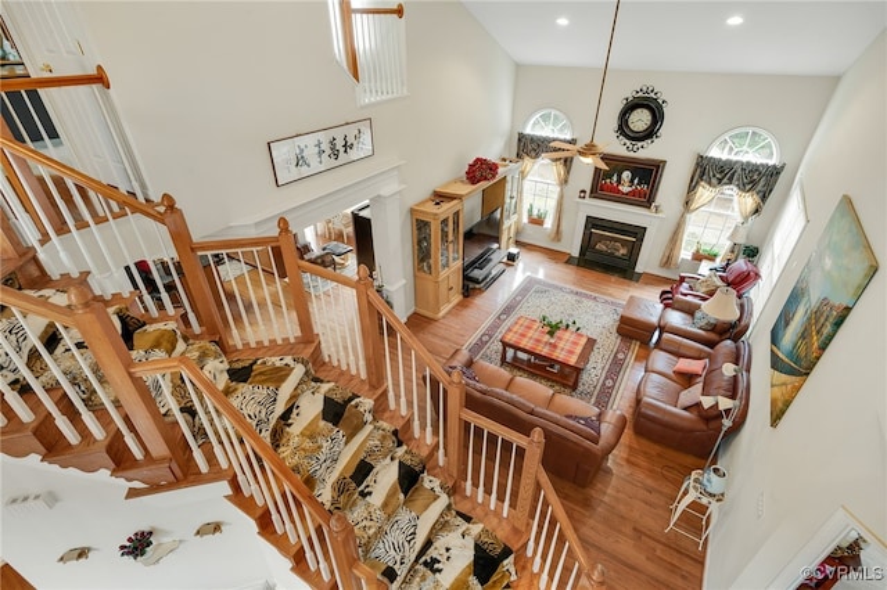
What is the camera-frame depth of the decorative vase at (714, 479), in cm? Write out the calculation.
Edge pixels: (714, 465), (714, 496)
Real span parallel to the image plane ≈ 26.3 cm
Span in pixels = 496 - 465 = 31 px
Focal length ≈ 420 px
Distance from the camera = focal length * real span / span in pixels = 420 * 26.3 / 31 = 356.3 cm
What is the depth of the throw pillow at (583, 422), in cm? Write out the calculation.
Edge pixels: (568, 416), (599, 432)
Real span parallel to the image plane ≈ 33.1 cm
Span in pixels = sqrt((599 - 568)^2 + (432 - 416)^2) = 35 px
Distance from the camera = focal length * real span / span in pixels = 420 * 33.1 / 35 = 397.2 cm
